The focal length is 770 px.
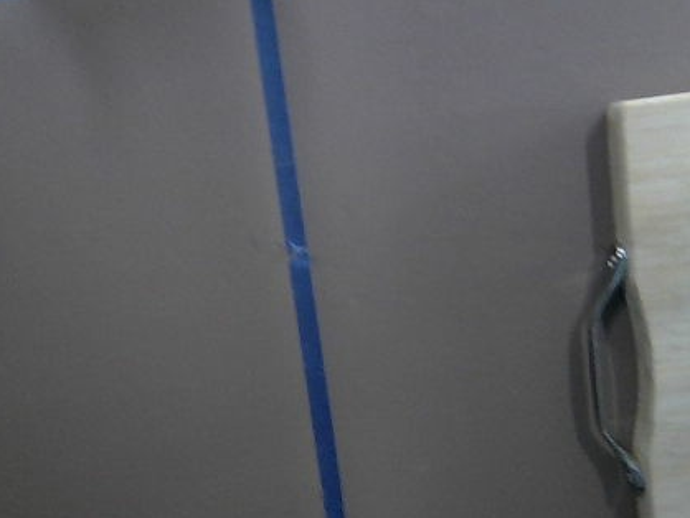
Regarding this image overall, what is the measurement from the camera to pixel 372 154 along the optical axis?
35.3cm

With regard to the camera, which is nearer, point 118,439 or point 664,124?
point 664,124

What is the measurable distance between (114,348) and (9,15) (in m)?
0.158

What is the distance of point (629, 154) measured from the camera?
341 millimetres

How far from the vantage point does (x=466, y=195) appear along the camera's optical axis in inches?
13.99

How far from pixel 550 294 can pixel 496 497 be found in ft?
0.334

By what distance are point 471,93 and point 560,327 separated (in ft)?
0.380

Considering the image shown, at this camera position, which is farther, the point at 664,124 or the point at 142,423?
the point at 142,423

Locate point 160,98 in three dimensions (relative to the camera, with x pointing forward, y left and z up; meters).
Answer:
(0.349, 0.083, 0.073)

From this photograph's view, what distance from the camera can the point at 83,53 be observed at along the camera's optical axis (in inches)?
13.65

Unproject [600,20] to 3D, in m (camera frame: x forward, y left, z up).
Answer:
(0.349, -0.113, 0.106)

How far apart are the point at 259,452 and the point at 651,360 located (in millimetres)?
187

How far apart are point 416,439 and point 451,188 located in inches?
4.73

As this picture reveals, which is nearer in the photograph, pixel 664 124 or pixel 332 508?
pixel 664 124

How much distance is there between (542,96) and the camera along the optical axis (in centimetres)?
35.1

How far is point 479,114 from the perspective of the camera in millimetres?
352

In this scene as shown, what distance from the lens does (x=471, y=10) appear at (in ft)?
1.140

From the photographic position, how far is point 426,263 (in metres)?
0.358

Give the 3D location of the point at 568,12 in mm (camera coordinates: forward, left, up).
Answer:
(348, -99, 109)

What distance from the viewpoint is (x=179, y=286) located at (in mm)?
358

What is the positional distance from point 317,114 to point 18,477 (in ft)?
0.741
